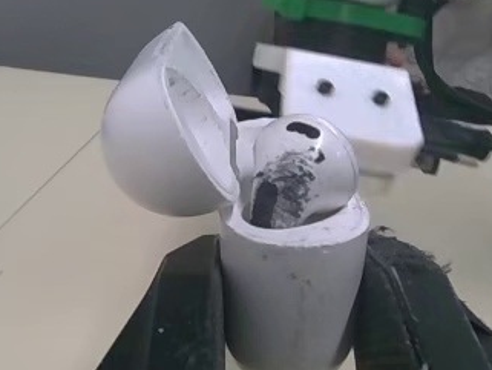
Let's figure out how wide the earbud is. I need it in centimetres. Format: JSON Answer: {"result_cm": 1.4}
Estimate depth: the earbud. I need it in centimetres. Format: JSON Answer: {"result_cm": 8.1}
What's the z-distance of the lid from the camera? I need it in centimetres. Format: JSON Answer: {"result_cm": 7.9}
